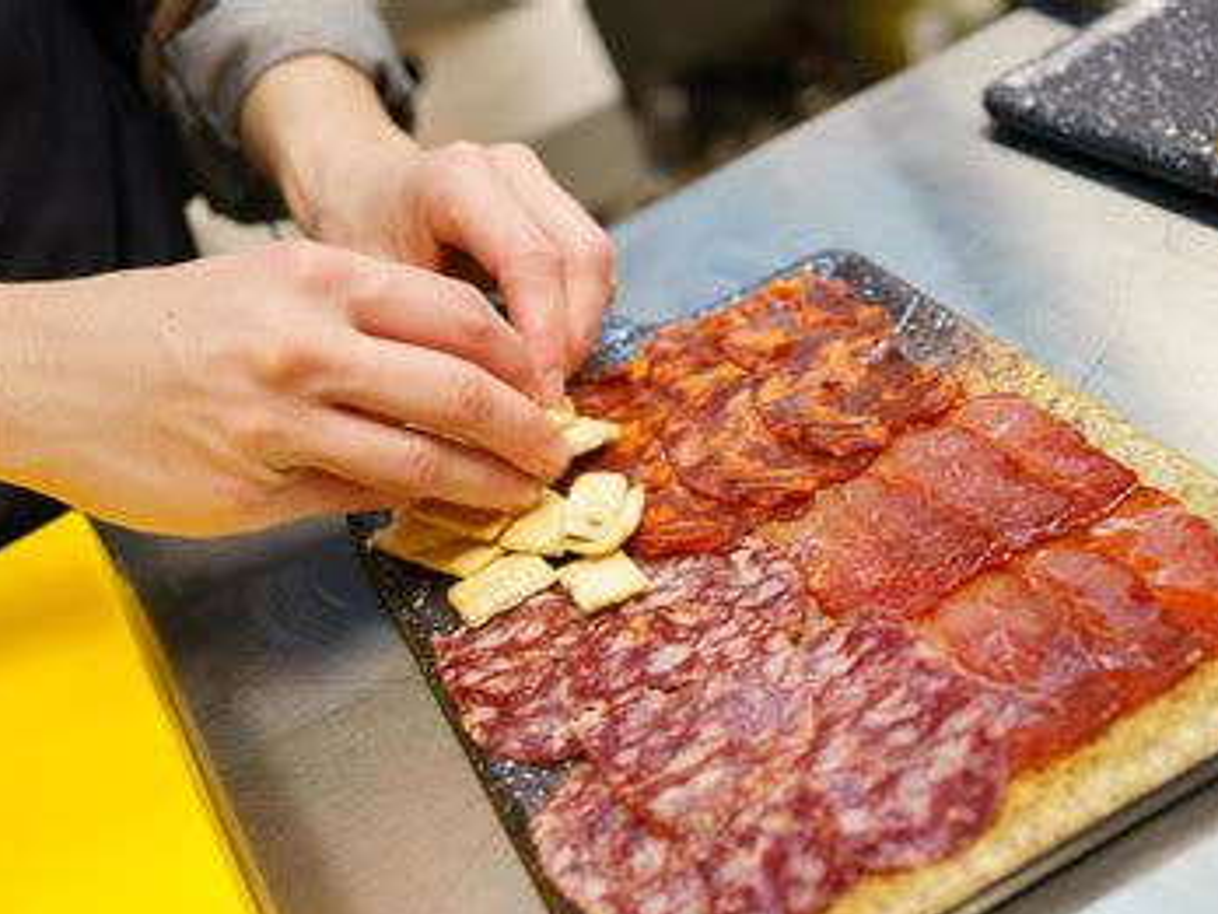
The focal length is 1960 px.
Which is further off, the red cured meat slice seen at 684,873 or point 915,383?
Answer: point 915,383
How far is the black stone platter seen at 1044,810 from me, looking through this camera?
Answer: 53.3 cm
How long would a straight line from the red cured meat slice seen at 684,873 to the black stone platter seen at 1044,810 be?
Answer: 10.0 cm
